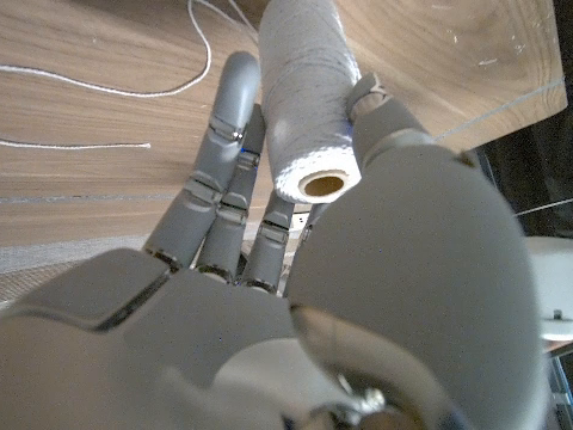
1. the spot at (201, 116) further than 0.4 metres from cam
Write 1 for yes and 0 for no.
0
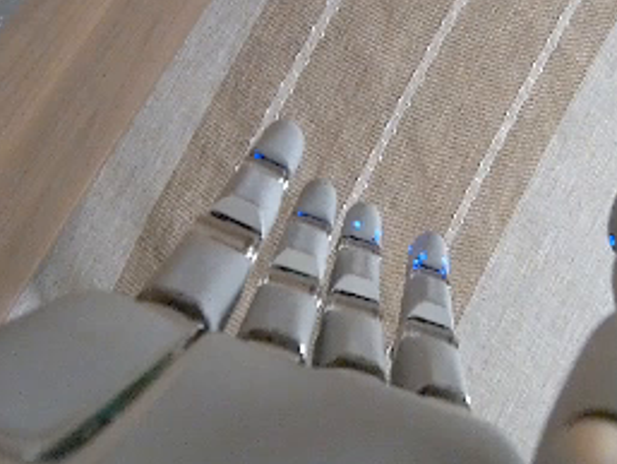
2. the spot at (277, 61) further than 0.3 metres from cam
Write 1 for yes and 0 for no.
1
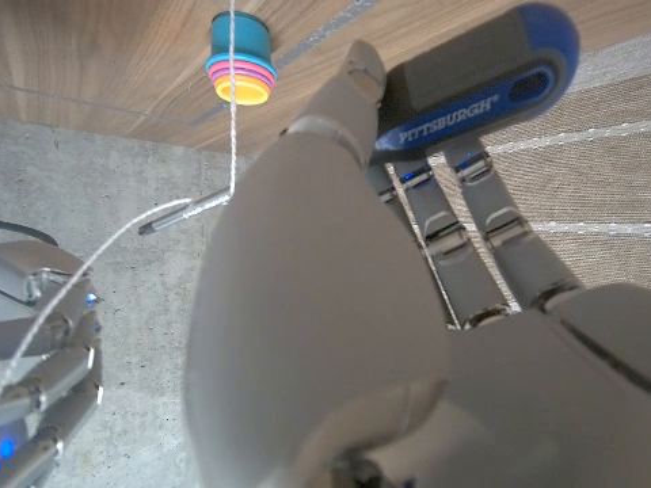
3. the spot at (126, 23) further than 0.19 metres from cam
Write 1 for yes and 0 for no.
1
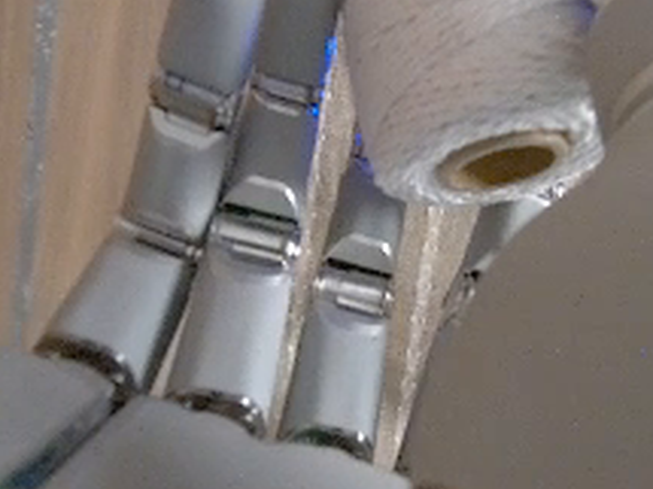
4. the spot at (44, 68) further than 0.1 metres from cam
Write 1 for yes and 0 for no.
1
